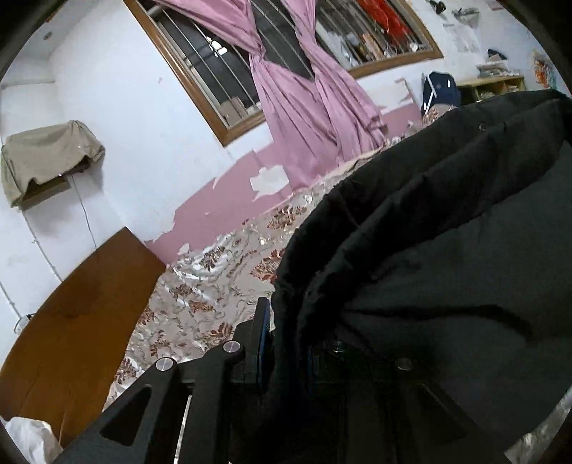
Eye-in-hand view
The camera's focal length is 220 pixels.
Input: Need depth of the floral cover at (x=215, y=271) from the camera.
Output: About 104.4 cm
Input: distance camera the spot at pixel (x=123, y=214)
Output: About 126.2 cm
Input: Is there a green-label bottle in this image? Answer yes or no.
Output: No
